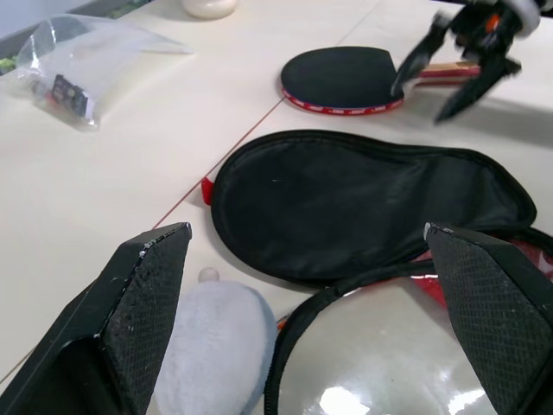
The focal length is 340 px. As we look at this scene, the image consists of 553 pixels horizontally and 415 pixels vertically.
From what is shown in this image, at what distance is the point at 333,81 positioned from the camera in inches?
16.32

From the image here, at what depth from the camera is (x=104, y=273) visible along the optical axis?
67mm

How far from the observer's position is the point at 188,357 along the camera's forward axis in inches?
6.67

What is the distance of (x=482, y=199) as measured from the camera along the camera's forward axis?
0.940ft

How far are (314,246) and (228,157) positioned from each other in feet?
0.41

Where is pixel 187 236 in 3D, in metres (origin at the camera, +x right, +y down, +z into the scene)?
(-0.025, 0.008, 0.096)

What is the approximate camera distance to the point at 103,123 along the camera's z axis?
1.286 feet

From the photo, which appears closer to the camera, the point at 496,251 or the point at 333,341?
the point at 496,251

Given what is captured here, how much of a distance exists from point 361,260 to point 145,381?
0.678 ft

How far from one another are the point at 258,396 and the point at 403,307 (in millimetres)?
123

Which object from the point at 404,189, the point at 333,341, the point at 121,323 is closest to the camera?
the point at 121,323

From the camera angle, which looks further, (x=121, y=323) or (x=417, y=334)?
(x=417, y=334)

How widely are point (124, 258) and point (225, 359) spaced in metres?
0.12

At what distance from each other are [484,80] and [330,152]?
0.505 feet

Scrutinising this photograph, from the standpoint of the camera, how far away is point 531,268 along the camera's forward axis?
0.216ft

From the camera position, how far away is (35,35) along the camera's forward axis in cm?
43.0

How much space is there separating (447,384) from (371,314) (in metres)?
0.06

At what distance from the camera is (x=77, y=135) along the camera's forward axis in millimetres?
380

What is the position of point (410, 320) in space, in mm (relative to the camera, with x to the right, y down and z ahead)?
(93, 76, 233)

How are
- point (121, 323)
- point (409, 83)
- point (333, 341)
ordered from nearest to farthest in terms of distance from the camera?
point (121, 323), point (333, 341), point (409, 83)

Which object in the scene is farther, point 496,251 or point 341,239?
point 341,239

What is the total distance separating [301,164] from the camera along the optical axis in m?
0.33

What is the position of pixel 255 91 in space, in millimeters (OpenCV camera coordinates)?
(-26, -149, 426)
